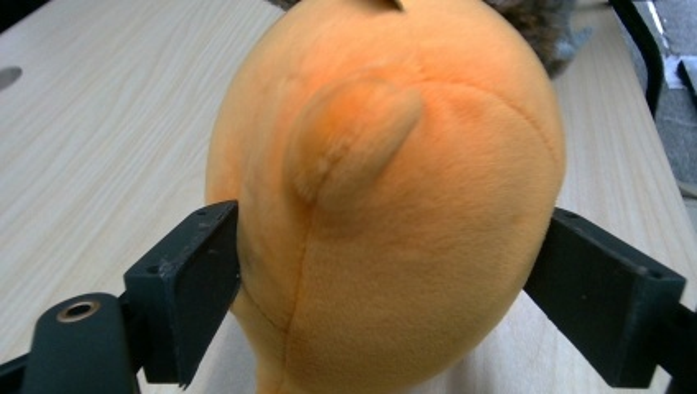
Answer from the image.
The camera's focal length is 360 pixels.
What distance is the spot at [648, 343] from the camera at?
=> Estimated at 7 centimetres.
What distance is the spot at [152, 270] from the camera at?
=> Estimated at 6 centimetres.
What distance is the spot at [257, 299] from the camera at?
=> Estimated at 8 centimetres.
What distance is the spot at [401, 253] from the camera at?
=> Estimated at 7 centimetres.
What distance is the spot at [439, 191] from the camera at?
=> Estimated at 7 centimetres.
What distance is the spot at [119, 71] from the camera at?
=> Estimated at 30 centimetres.
